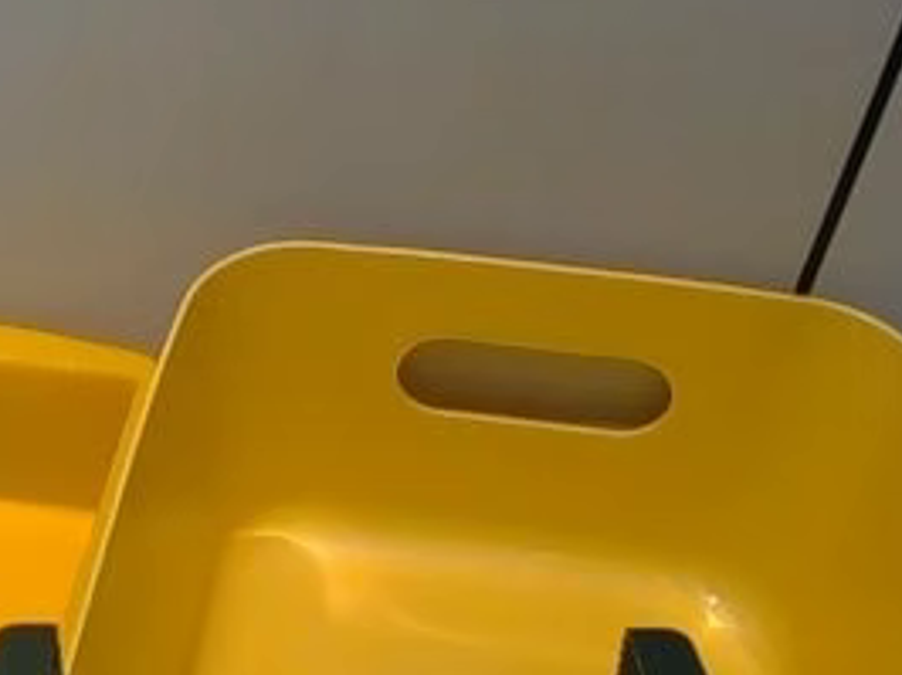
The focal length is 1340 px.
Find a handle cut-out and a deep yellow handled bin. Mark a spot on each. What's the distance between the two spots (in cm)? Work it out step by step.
Handle cut-out: pixel (445, 374), depth: about 40.7 cm
Deep yellow handled bin: pixel (415, 476), depth: about 42.7 cm
Offset across the image: about 3.3 cm
Depth offset = 42.7 - 40.7 = 2.0 cm
Straight-line distance = sqrt(offset across the image^2 + depth offset^2) = sqrt(3.3^2 + 2.0^2) = 3.9 cm
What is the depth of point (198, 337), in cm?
36.7
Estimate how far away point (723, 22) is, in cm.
31.3
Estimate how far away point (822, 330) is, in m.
0.364
